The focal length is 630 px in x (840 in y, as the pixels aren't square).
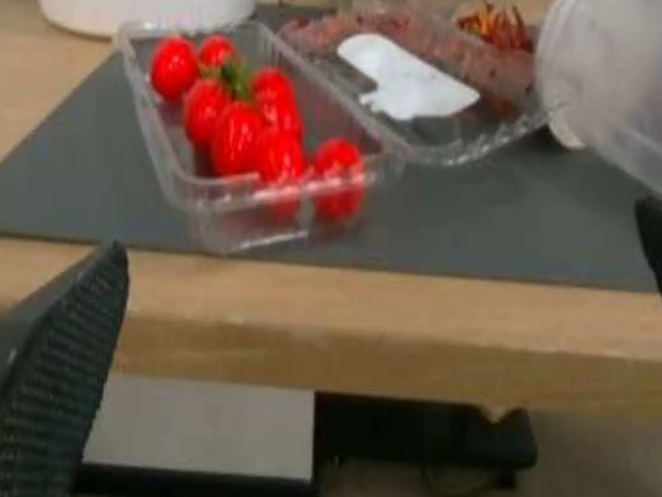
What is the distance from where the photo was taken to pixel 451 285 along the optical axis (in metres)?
0.242

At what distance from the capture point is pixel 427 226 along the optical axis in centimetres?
27.5

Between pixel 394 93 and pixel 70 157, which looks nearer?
pixel 70 157

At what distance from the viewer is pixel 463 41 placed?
0.369 meters

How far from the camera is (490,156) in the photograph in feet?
1.102

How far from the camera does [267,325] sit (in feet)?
0.709

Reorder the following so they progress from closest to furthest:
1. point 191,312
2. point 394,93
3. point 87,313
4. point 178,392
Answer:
point 87,313 → point 191,312 → point 394,93 → point 178,392

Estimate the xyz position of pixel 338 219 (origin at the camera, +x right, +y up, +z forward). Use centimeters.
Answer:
(0.4, 0.9, 26.1)

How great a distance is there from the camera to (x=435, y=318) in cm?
22.5

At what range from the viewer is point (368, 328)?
8.56 inches

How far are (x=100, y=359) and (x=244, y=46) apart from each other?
31.1cm

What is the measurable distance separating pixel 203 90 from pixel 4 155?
0.103 metres

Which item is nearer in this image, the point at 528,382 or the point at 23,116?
the point at 528,382

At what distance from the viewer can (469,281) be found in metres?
0.244

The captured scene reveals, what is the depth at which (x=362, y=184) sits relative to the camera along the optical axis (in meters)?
0.243

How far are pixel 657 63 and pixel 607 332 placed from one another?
0.114m

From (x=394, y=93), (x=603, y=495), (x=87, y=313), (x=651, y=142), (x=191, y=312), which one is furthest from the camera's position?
(x=603, y=495)

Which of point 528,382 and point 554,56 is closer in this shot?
point 528,382

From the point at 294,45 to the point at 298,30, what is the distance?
13mm

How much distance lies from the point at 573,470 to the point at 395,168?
3.726 ft

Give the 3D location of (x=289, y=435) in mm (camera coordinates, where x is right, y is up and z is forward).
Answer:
(-68, -236, 1071)

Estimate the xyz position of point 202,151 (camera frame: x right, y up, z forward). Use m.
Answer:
(-0.060, 0.034, 0.294)

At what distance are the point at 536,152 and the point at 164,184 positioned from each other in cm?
21.5
